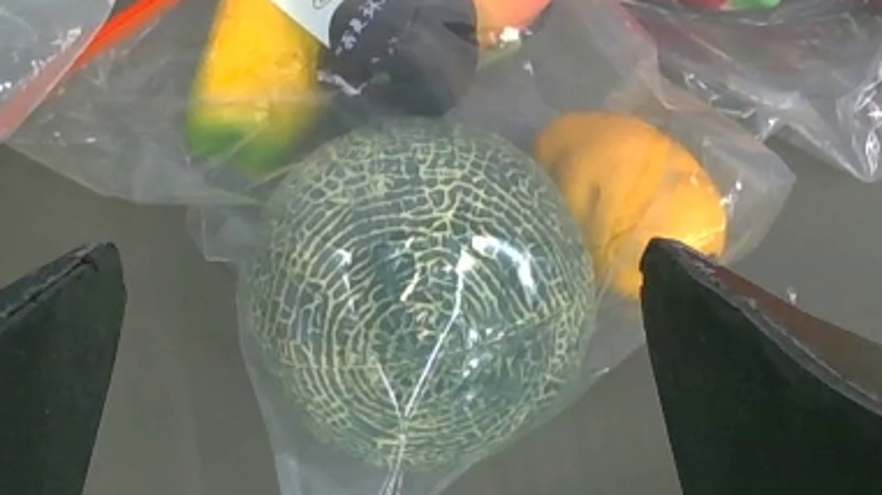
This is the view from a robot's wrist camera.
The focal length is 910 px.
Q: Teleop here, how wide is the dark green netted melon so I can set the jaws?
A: 4.2 inches
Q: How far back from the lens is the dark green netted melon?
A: 10.5 inches
